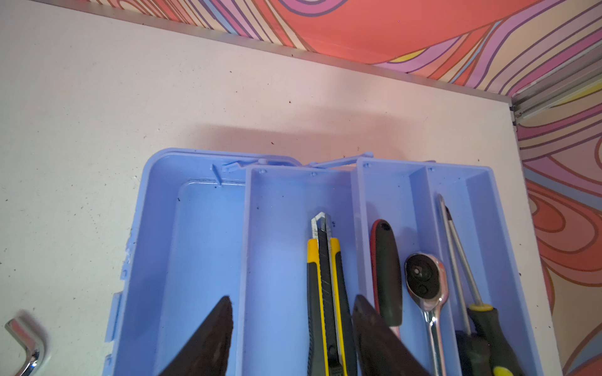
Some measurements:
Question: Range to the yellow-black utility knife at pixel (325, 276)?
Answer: 17.7 cm

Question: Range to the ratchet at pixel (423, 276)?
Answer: 14.7 cm

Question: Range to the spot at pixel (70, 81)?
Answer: 28.2 cm

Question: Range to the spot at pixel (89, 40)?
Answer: 30.1 cm

